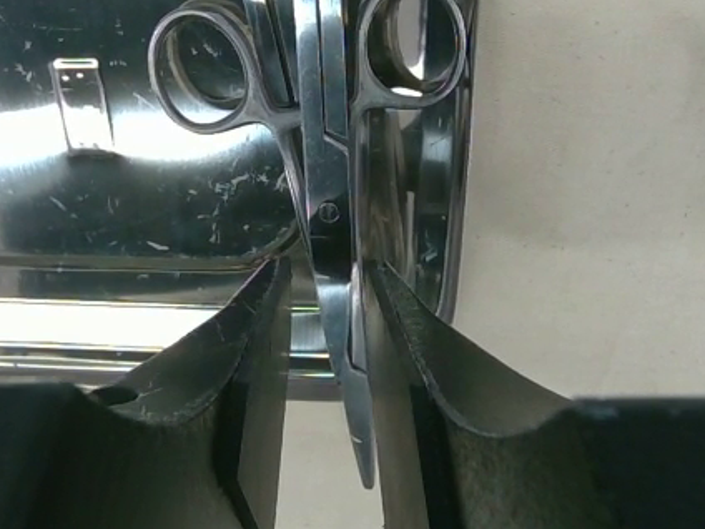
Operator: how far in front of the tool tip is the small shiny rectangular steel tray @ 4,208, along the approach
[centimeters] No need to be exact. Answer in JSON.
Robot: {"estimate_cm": 3}
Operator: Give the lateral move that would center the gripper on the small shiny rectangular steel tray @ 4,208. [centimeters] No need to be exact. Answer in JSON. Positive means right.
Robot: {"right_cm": -9}
